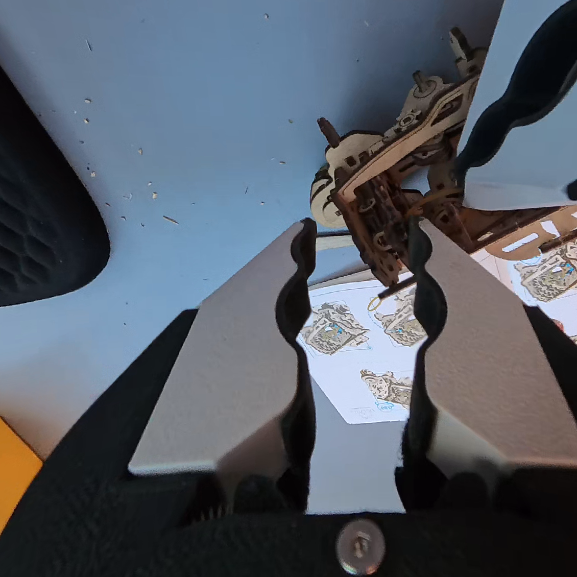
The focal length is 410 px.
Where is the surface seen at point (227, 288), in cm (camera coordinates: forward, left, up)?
(10.6, 1.3, 0.1)

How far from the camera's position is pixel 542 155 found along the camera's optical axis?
85 millimetres

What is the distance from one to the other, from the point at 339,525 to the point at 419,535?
1.0 cm

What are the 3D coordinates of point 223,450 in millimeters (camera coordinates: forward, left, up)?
(70, 9, -25)

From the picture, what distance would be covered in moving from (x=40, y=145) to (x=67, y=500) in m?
0.197

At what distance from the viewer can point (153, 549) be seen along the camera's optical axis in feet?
0.187

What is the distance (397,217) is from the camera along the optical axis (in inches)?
5.57

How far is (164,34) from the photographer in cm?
18.1

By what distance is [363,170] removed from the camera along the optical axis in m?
0.139

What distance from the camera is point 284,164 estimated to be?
0.684 feet

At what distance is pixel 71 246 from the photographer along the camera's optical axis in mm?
241

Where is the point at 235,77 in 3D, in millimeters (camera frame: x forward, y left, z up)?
(186, 21, 96)

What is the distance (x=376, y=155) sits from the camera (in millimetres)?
135

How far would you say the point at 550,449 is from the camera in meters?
0.060

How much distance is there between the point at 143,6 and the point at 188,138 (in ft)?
0.180
